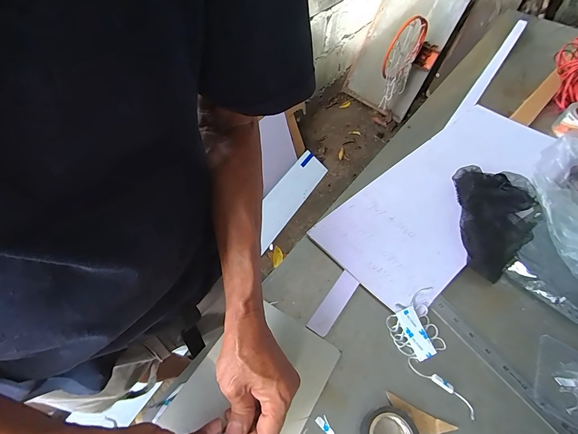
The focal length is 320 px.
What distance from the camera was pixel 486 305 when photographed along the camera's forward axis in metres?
0.47

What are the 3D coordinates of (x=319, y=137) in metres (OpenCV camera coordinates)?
(0.178, -0.464, 1.854)

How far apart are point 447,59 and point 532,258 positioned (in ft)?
5.35

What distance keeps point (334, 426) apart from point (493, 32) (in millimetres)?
1253

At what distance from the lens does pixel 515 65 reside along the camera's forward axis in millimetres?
923

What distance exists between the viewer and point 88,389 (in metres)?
0.35

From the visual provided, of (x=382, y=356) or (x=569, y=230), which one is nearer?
(x=382, y=356)

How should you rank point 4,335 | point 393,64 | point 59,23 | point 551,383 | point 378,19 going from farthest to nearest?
point 378,19
point 393,64
point 551,383
point 4,335
point 59,23

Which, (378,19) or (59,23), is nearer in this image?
(59,23)

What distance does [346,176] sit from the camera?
5.432 ft

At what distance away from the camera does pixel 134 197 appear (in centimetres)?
24.9

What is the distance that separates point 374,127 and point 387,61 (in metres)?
0.41

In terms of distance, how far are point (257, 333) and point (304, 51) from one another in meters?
0.27

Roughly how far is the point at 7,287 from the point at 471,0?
82.69 inches

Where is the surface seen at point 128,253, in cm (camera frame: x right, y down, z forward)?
(-12.8, 2.9, 25.2)

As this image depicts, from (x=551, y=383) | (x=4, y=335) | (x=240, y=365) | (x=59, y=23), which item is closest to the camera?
(x=59, y=23)

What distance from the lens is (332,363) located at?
15.51 inches

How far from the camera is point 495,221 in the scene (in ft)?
1.60

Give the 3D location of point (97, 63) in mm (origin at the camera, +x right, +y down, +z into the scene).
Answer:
(-112, -89, 184)

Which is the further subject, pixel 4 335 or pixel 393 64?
pixel 393 64

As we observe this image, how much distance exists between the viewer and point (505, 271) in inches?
18.90

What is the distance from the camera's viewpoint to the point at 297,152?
5.476ft

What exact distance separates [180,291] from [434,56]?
192.3 centimetres
